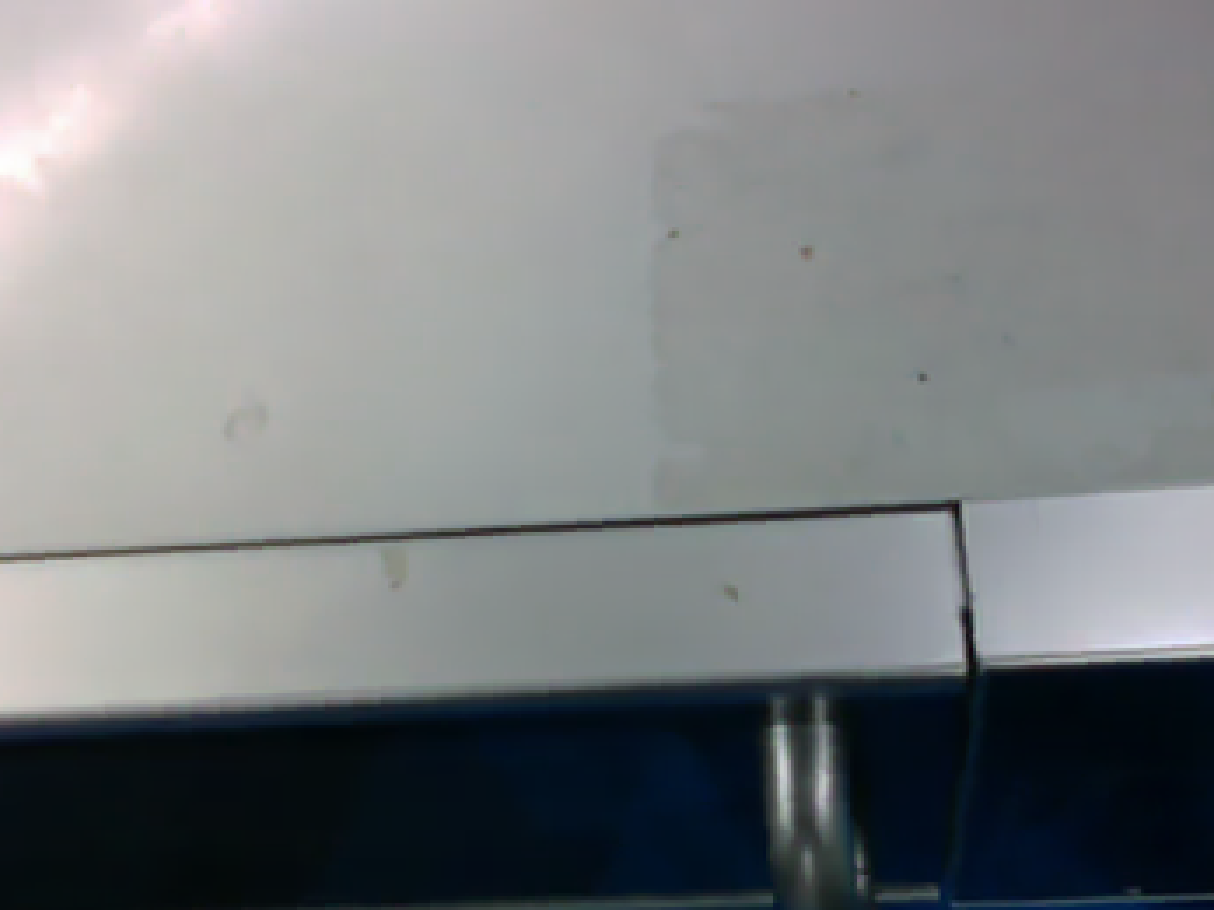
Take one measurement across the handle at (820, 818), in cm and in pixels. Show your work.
Real size ≈ 1.3 cm
Edge pixels: (768, 826), (851, 814)
Size in pixels = √((851 - 768)² + (826 - 814)²) = 84 px
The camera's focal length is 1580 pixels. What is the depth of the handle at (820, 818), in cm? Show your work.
Depth = focal length × real size / size in pixels = 1580 × 1.3 / 84 = 24.5 cm
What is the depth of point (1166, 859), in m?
0.37
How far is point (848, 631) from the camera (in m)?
0.21
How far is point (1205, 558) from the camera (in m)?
0.21
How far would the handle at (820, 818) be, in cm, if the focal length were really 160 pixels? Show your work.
Depth = focal length × real size / size in pixels = 160 × 1.3 / 84 = 2.5 cm
